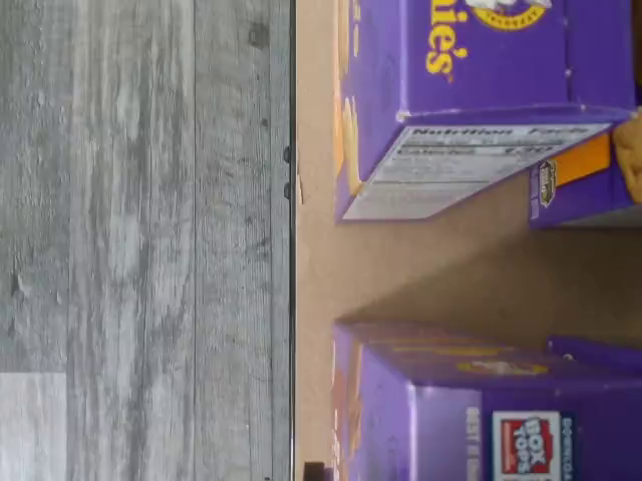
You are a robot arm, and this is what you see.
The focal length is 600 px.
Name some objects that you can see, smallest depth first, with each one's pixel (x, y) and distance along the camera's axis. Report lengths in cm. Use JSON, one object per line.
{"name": "purple cracker box", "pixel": [411, 402], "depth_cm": 11.2}
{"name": "purple cracker box", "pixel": [437, 103], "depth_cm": 11.4}

